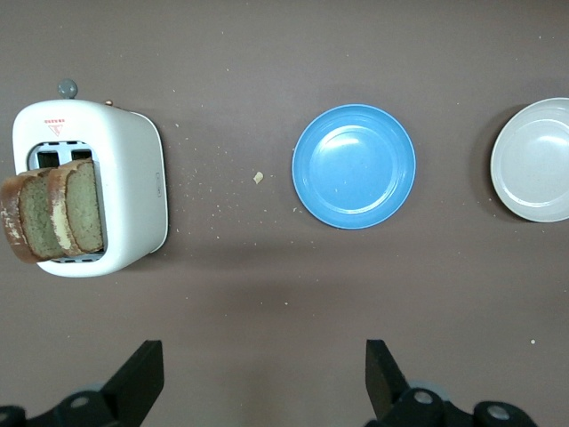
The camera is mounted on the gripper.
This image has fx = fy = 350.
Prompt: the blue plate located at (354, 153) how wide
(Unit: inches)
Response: 7.7in

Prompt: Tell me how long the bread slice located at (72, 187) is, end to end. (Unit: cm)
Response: 10.3cm

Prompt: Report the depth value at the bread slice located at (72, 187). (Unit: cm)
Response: 37.3cm

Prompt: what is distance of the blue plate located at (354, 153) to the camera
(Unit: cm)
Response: 56.0cm

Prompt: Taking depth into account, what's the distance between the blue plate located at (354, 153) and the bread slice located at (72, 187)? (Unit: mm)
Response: 397mm

